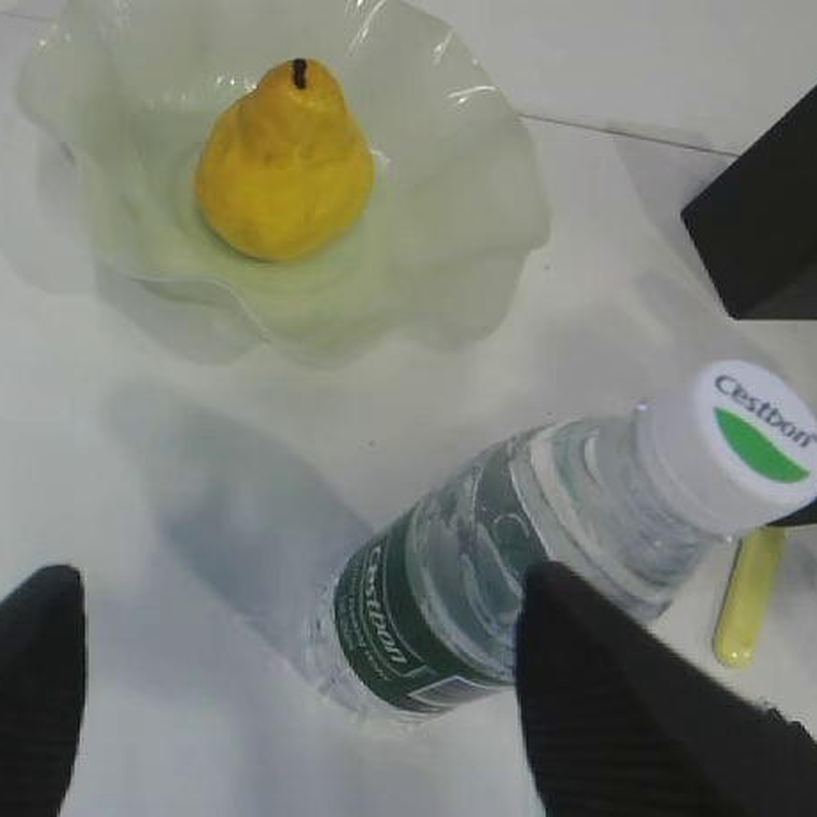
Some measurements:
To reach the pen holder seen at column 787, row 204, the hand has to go right.
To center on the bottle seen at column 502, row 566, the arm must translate right.
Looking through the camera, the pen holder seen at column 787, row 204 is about four hundred thirty-four millimetres away.
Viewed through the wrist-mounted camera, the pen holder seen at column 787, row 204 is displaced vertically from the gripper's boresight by six millimetres up.
